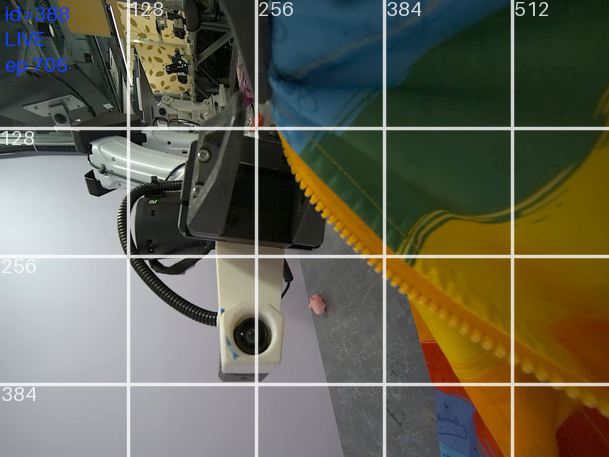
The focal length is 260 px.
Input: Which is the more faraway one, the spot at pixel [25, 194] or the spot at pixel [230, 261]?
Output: The spot at pixel [25, 194]
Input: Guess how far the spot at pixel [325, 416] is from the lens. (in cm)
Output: 63.3 cm
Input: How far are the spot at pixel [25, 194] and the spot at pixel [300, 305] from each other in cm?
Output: 75.0 cm
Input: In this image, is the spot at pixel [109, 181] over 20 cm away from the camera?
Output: Yes
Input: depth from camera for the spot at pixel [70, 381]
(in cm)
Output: 49.7 cm
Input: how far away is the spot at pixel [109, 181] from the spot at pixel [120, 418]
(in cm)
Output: 49.4 cm
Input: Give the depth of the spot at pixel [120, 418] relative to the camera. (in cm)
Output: 50.7 cm
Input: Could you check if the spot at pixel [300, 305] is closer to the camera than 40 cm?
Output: No
